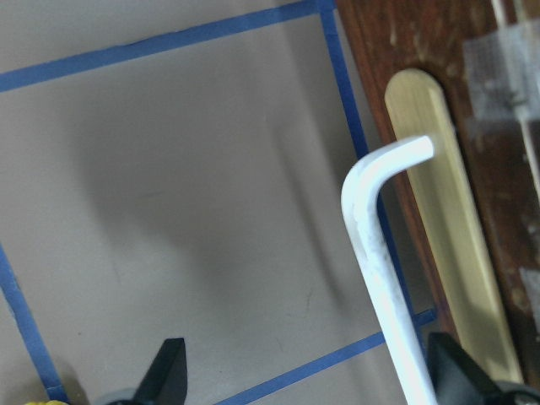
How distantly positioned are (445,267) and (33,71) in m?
0.24

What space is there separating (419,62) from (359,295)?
0.656 ft

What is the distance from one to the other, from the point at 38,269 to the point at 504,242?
0.24 metres

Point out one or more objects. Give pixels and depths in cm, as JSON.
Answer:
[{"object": "whitish handle", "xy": [380, 278], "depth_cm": 12.1}]

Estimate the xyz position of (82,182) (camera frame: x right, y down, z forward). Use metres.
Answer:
(-0.116, -0.013, 0.239)

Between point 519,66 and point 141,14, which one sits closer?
point 519,66

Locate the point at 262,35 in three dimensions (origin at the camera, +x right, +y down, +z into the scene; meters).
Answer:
(-0.006, -0.111, 0.257)

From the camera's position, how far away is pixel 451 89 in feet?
0.39

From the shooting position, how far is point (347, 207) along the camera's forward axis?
0.406 ft

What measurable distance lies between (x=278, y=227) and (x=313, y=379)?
11.7 centimetres

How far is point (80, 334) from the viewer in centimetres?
24.7

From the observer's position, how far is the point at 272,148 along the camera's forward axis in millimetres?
265

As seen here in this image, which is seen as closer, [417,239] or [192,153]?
[417,239]

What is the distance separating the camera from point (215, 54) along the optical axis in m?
0.25

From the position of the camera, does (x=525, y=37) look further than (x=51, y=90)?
No

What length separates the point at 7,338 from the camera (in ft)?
0.78

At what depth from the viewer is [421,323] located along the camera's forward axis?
305 millimetres

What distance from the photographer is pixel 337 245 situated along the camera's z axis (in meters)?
0.28
